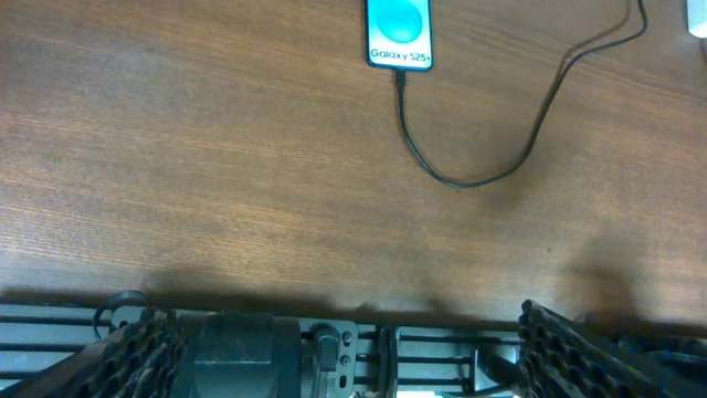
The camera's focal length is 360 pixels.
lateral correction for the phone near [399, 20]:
right
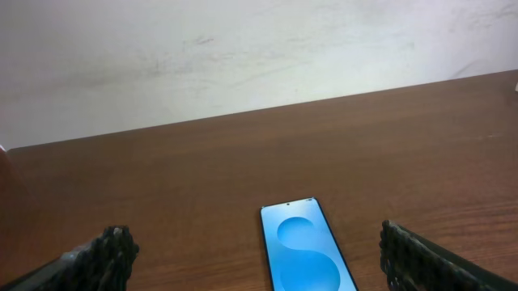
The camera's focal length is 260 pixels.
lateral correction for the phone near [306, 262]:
right
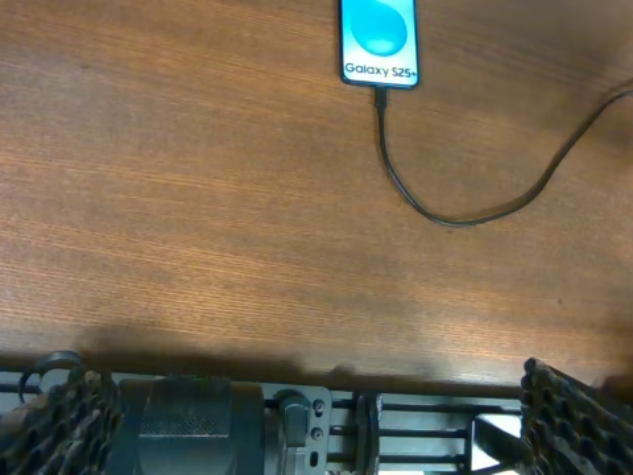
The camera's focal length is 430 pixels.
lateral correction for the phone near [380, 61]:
right
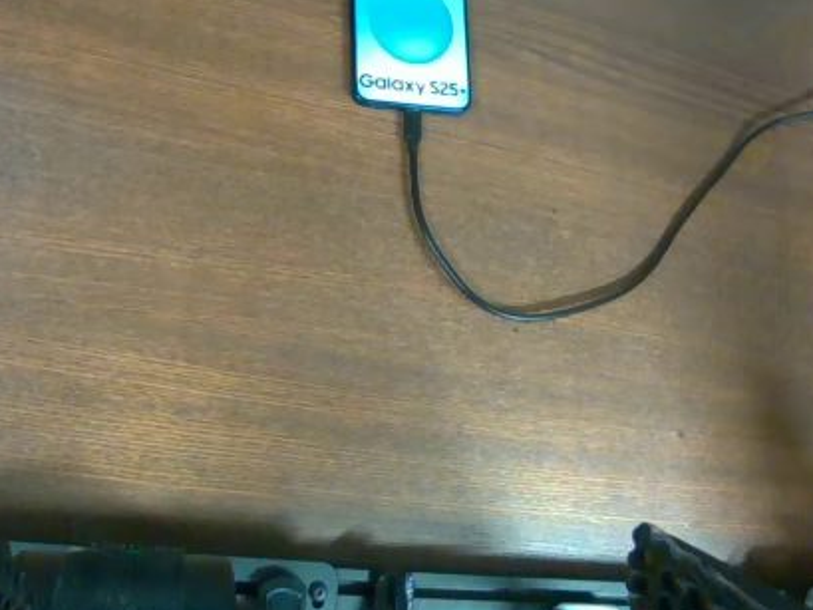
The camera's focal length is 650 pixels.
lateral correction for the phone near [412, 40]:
right
